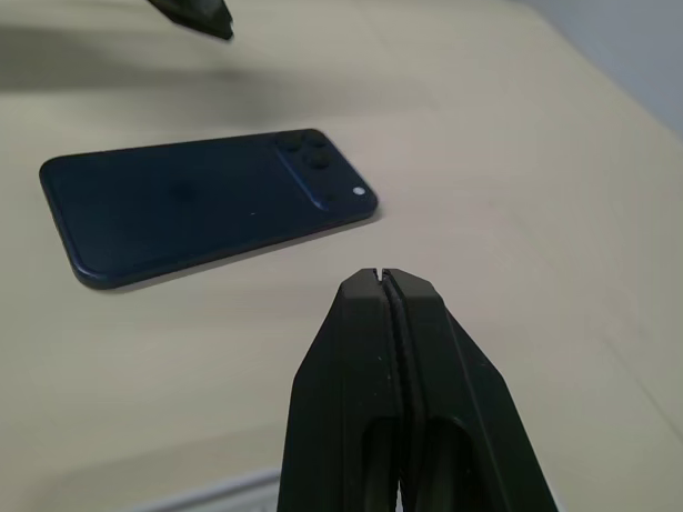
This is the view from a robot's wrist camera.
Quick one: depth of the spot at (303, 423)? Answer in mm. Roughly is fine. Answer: About 61mm
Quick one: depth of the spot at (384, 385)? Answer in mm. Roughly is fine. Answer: About 63mm
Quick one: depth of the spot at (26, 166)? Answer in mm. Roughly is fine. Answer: About 203mm
